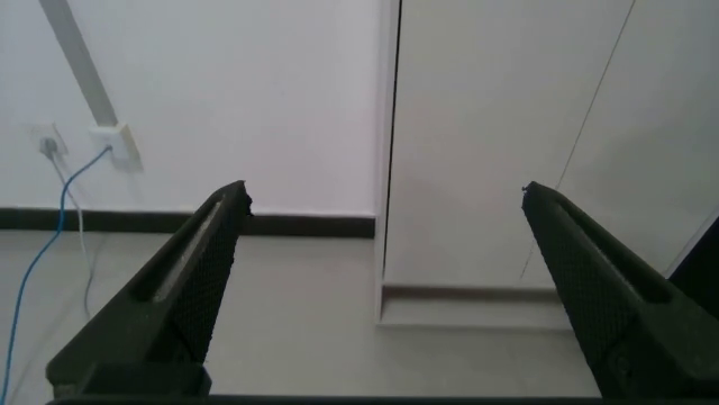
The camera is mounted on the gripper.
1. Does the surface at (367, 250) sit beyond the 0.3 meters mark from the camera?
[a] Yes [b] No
a
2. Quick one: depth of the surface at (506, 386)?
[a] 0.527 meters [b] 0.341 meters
a
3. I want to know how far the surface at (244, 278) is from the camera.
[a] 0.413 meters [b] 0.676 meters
b
